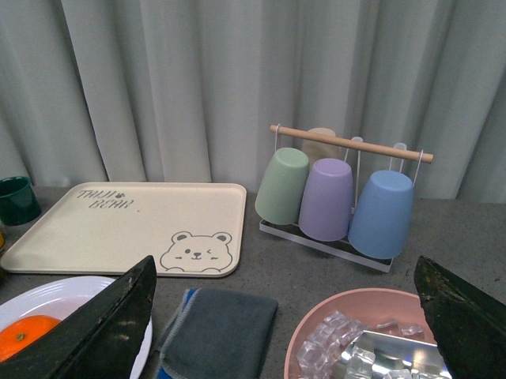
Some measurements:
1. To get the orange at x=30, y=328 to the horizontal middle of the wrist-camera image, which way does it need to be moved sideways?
right
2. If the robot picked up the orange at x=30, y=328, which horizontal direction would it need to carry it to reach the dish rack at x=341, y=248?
right
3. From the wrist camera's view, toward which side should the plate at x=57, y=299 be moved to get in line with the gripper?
right
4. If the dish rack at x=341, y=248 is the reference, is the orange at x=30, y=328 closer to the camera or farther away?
closer
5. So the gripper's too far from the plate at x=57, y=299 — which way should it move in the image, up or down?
down
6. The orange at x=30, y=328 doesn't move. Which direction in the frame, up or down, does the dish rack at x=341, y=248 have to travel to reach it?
down
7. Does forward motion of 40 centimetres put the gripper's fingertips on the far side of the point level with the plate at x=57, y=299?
yep
